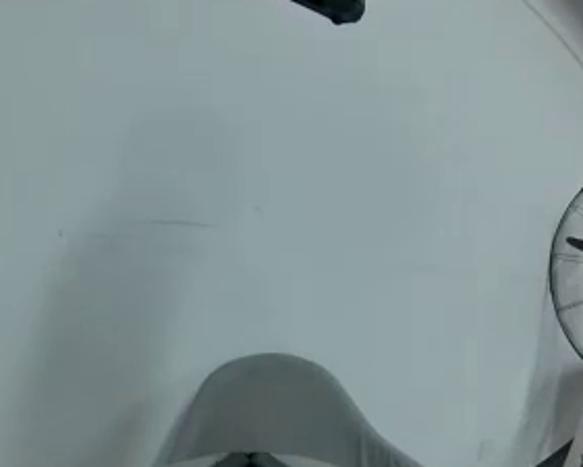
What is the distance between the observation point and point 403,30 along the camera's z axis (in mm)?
950

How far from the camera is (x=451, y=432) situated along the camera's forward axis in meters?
0.91

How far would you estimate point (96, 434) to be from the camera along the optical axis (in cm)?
44.8

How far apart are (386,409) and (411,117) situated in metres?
0.83

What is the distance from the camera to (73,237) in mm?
490

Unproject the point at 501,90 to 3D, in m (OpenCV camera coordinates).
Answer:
(0.866, -0.619, 1.201)

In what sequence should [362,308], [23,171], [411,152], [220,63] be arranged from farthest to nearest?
1. [411,152]
2. [362,308]
3. [220,63]
4. [23,171]

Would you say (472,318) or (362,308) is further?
(472,318)

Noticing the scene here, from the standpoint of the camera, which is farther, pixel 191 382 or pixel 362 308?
pixel 362 308

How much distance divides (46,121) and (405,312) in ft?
3.10

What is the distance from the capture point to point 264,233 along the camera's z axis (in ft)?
2.19

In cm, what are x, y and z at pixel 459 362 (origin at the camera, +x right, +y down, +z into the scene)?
(56.9, 39.8, 93.1)

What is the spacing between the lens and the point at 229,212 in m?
0.64

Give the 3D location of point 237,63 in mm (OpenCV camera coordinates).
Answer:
(-111, -388, 686)

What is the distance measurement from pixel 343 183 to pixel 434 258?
365mm

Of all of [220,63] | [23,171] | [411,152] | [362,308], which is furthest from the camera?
[411,152]

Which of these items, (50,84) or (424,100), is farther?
(424,100)

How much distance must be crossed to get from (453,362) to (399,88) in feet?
2.77

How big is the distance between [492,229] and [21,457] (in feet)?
4.86

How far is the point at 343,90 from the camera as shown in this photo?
2.659ft

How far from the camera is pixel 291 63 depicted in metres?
0.75

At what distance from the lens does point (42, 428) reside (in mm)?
400

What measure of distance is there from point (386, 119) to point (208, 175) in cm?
52.4
